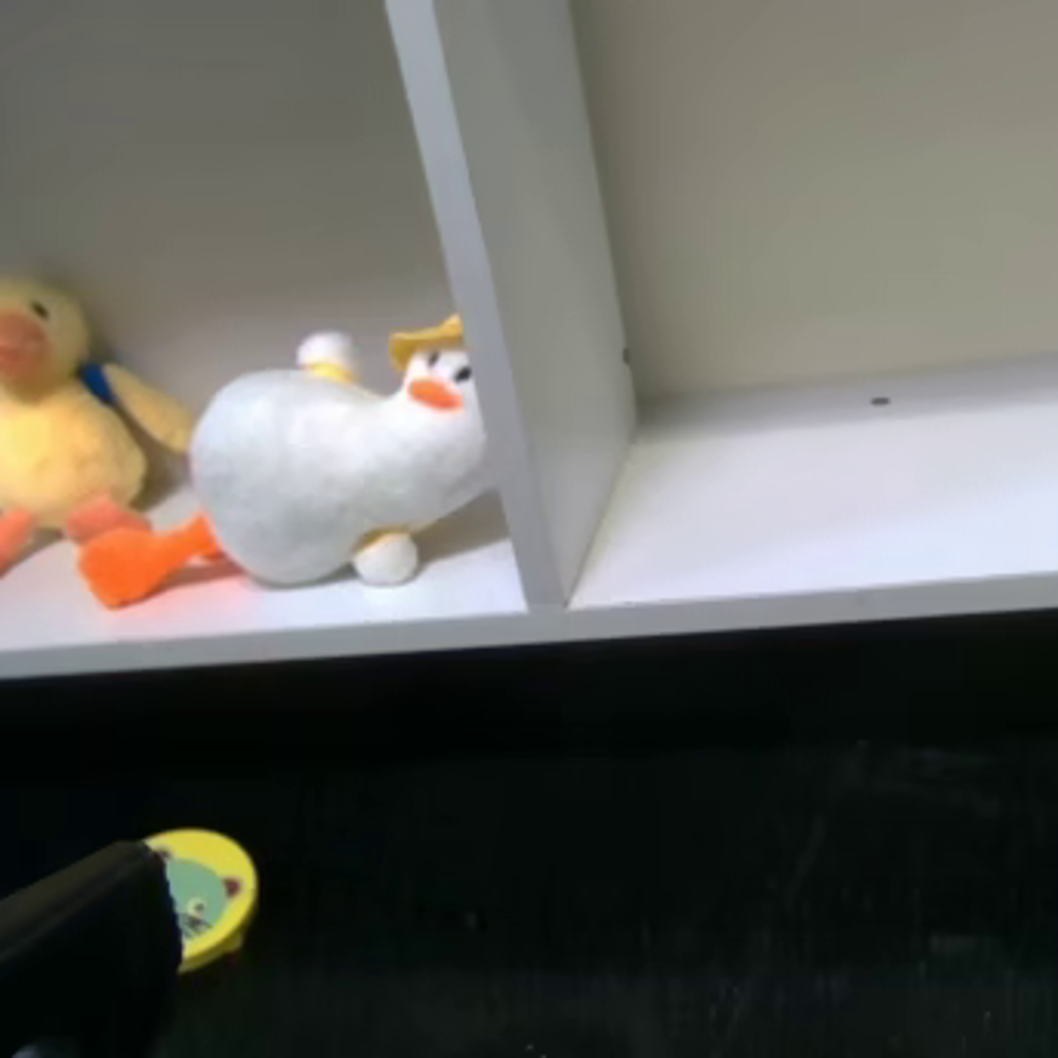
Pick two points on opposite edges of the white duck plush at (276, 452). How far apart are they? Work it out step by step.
Real span: about 7.5 cm
Edge pixels: (267, 372), (293, 583)
Span in pixels = sqrt((293 - 267)^2 + (583 - 372)^2) = 213 px
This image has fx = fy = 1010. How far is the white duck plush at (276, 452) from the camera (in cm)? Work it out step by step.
Depth = focal length * real span / span in pixels = 1010 * 7.5 / 213 = 35.6 cm
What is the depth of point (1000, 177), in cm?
44.3
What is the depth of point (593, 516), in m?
0.37
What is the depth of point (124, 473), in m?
0.45
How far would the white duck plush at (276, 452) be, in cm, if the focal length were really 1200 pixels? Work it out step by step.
Depth = focal length * real span / span in pixels = 1200 * 7.5 / 213 = 42.3 cm
